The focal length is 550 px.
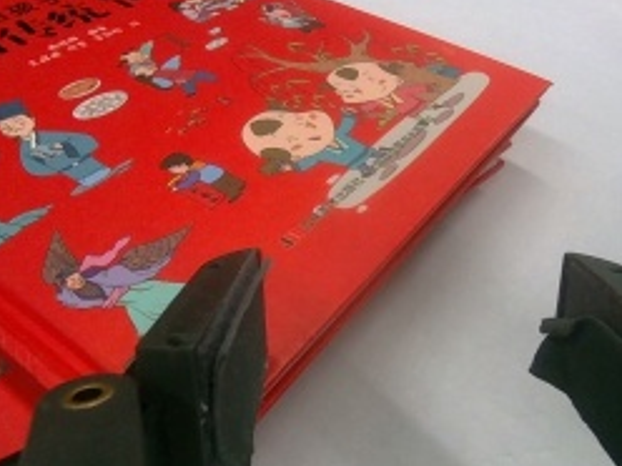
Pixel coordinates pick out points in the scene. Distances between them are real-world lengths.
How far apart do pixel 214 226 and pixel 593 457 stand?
0.374 feet

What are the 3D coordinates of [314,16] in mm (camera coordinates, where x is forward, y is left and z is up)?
(231, -2, 90)

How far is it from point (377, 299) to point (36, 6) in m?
0.183

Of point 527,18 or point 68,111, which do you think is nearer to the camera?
point 68,111

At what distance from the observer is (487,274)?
0.566 ft

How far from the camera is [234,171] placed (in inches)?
6.55

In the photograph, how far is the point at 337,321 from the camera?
124mm

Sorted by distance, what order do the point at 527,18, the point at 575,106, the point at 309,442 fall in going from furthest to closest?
the point at 527,18 > the point at 575,106 > the point at 309,442

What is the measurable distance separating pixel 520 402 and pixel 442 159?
7.7cm

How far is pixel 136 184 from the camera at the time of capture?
0.528 ft

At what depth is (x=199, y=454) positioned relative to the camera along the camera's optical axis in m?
0.068

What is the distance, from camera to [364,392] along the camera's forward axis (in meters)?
0.145

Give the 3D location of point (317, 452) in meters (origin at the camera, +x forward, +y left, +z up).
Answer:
(0.134, -0.002, -0.055)

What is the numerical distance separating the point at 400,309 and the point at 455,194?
0.130 ft

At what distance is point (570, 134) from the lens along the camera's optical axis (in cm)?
22.4

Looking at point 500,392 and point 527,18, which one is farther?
point 527,18

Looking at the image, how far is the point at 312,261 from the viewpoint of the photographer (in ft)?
0.440

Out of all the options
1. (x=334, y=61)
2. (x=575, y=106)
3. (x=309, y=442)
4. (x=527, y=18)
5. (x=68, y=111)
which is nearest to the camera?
(x=309, y=442)

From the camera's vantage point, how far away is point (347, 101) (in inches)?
7.52

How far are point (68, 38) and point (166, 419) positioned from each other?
0.191m

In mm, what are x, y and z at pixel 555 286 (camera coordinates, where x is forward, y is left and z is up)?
(169, -79, -17)

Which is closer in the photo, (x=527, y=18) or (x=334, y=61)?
(x=334, y=61)

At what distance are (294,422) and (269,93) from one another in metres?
0.111
